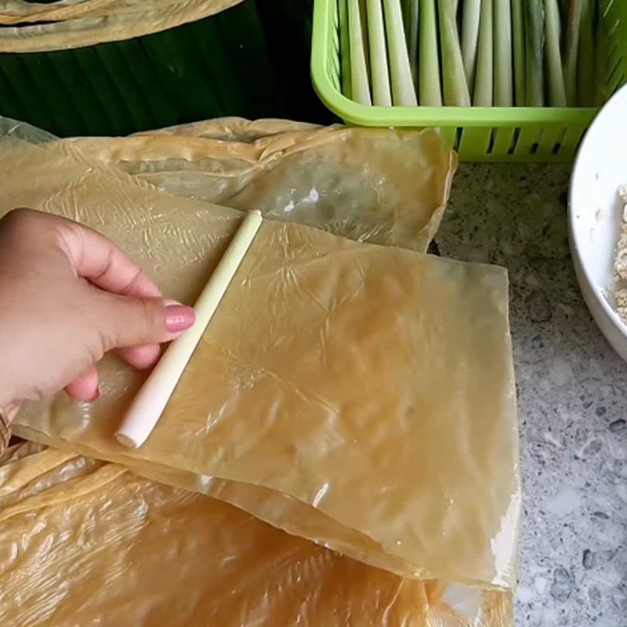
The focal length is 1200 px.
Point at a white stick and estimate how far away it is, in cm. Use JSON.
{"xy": [186, 342], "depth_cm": 61.2}
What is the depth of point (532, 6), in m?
0.74
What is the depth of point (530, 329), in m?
0.67
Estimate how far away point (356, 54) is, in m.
0.72
